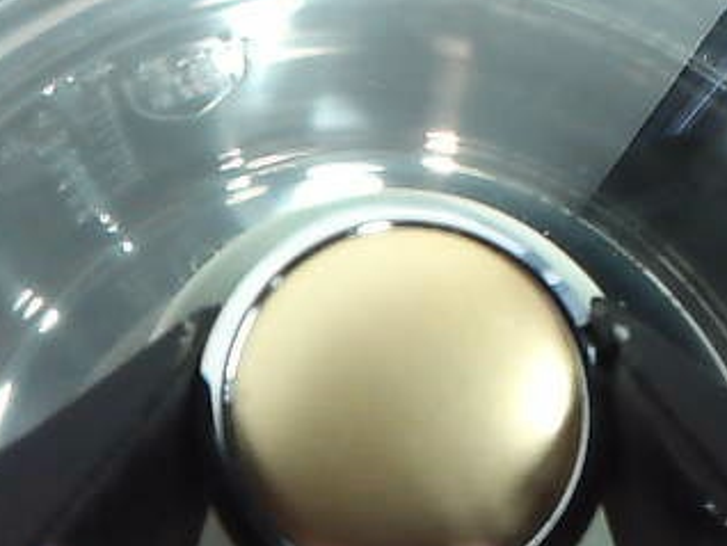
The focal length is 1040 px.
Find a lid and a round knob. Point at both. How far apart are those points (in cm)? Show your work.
Lid: at (220, 58), depth ≈ 21.3 cm
Round knob: at (410, 378), depth ≈ 10.8 cm
Offset across the image ≈ 5.6 cm
Depth offset = 21.3 − 10.8 = 10.5 cm
Total distance = √(offset across the image² + depth offset²) = √(5.6² + 10.5²) = 11.9 cm
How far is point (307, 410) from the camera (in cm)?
10.7
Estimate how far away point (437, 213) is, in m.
0.116
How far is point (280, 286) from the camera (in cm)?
11.1
